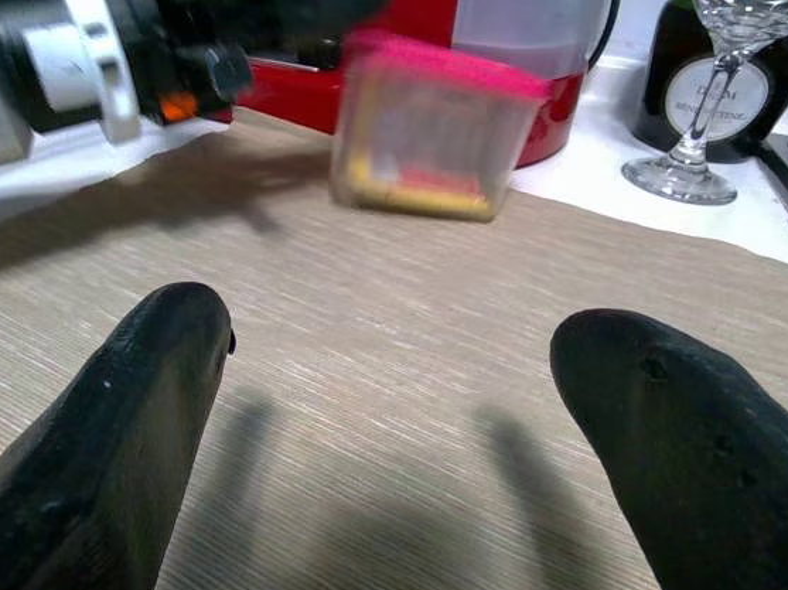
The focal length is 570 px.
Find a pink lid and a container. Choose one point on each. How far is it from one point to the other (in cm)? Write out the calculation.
Pink lid: pixel (384, 50), depth: about 24.9 cm
Container: pixel (437, 119), depth: about 25.9 cm
Offset in the image plane: about 3.7 cm
Depth offset = 25.9 - 24.9 = 1.0 cm
Total distance = sqrt(offset in the image plane^2 + depth offset^2) = sqrt(3.7^2 + 1.0^2) = 3.8 cm
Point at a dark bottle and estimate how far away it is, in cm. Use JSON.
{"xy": [767, 84], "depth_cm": 35.8}
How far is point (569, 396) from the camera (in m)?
0.100
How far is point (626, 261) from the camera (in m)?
0.263
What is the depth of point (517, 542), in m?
0.138
